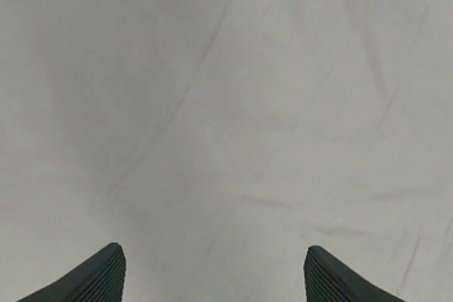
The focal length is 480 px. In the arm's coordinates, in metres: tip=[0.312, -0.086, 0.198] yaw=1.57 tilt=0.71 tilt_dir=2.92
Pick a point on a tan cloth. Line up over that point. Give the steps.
Tan cloth: pixel (222, 83)
Spot straight below the gripper: (167, 177)
Gap right in the picture: about 0.037 m
Gap up in the picture: about 0.062 m
Picture right, in the arm's axes = (cos(yaw), sin(yaw)) = (cos(1.57), sin(1.57)) = (0.001, 1.000)
Picture up, in the arm's axes = (-sin(yaw), cos(yaw)) = (-1.000, 0.001)
Move = gap right * picture right + gap up * picture up = 0.037 * (0.001, 1.000) + 0.062 * (-1.000, 0.001) = (-0.062, 0.037) m
Goal = tip + move = (0.312, -0.086) + (-0.062, 0.037) = (0.250, -0.049) m
Length of the move = sqrt((-0.062)^2 + 0.037^2) = 0.072 m
Lined up already (within 0.02 m)? 0.072 >= 0.02, so no
